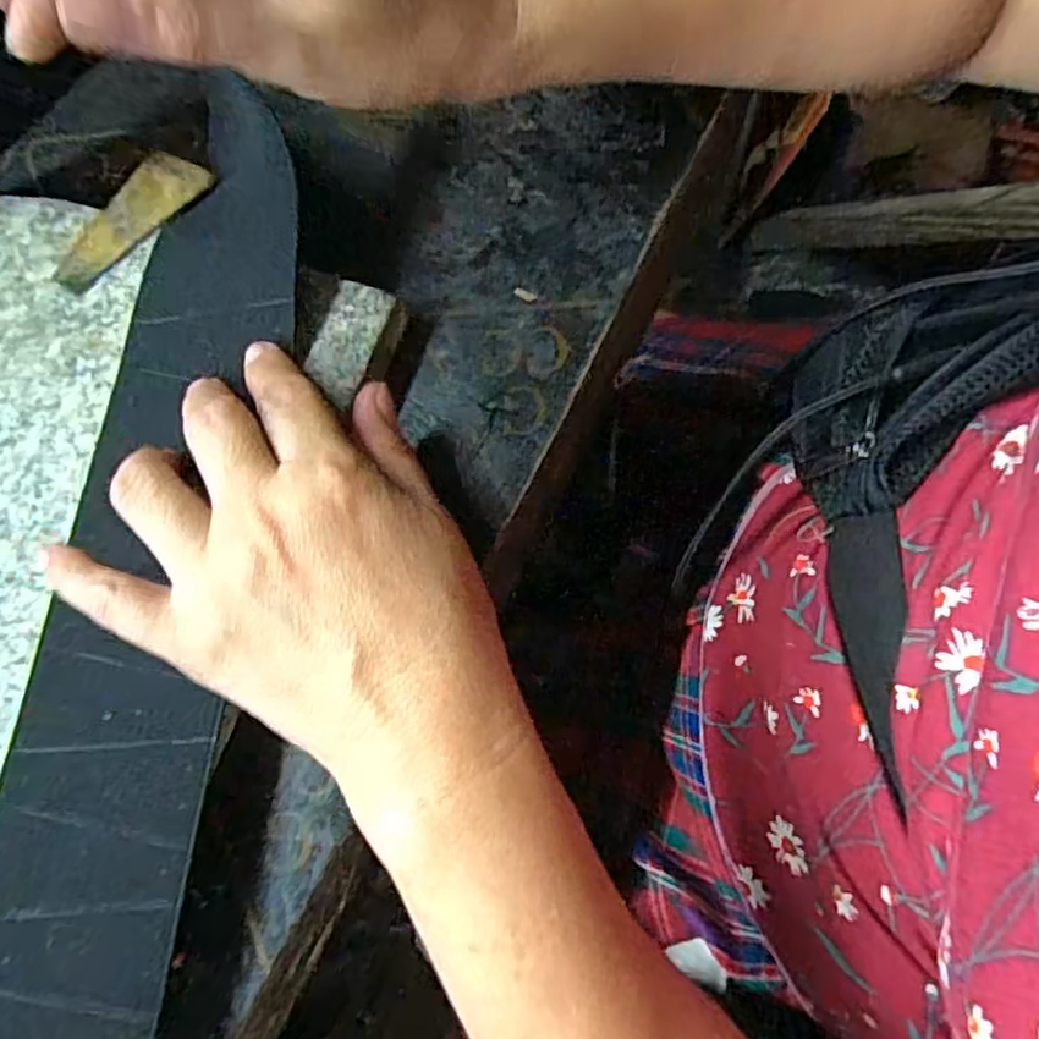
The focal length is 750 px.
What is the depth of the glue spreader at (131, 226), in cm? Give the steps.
Edge pixels: (54, 278), (194, 163)
Actual size ≈ 7.0 cm
Size in the image = √((194 - 54)² + (278 - 163)²) = 181 px
Depth = focal length × actual size / size in the image = 750 × 7.0 / 181 = 29.0 cm
